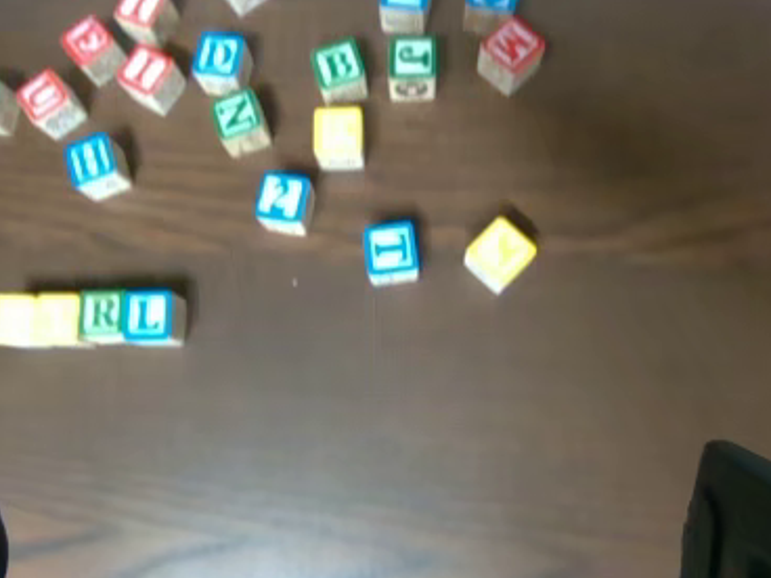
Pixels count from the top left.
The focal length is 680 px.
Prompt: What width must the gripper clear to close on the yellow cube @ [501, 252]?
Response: 1.2 in

